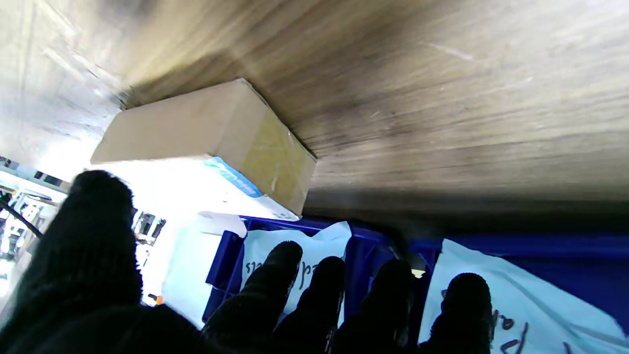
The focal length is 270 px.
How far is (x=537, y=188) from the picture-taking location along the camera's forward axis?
141 millimetres

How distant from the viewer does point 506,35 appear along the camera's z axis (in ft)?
0.253

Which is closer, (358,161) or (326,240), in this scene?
(358,161)

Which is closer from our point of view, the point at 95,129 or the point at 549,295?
the point at 549,295

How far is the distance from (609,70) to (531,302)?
0.156 metres

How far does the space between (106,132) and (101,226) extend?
0.506 feet

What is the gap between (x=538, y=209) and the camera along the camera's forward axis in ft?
0.529

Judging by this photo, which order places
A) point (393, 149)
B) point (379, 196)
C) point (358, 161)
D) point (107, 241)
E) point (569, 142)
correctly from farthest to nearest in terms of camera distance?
point (379, 196), point (358, 161), point (393, 149), point (569, 142), point (107, 241)

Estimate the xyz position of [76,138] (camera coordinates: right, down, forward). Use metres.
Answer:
(-0.252, -0.048, 0.298)

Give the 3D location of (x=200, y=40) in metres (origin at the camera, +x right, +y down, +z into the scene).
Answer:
(-0.043, -0.059, 0.112)

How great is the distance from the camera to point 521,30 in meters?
0.075

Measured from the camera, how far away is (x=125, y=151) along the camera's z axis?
0.156 meters

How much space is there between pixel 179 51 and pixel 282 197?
0.282 ft

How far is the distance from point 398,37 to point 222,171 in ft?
0.291

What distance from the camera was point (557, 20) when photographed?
2.76 inches

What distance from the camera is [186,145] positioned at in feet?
0.413

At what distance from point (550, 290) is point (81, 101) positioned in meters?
0.349

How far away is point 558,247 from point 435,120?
0.415 feet

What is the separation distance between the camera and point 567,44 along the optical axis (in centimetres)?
7.5

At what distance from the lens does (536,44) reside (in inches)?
3.03

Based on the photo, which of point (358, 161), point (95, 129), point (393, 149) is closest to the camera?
point (393, 149)

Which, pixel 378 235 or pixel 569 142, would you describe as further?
pixel 378 235

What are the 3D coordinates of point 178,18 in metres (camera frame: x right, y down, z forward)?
(-0.048, -0.064, 0.104)
